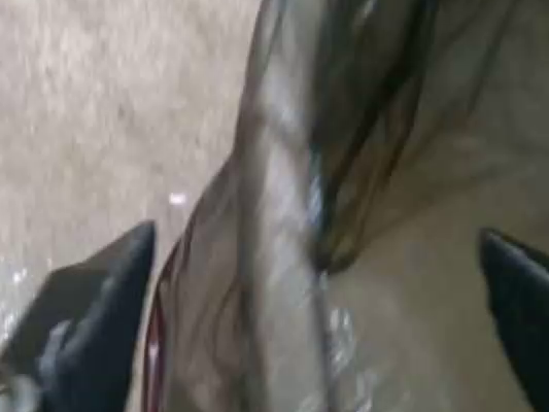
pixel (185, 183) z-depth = 338 millimetres
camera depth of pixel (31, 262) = 292 millimetres
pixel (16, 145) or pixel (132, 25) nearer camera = pixel (16, 145)
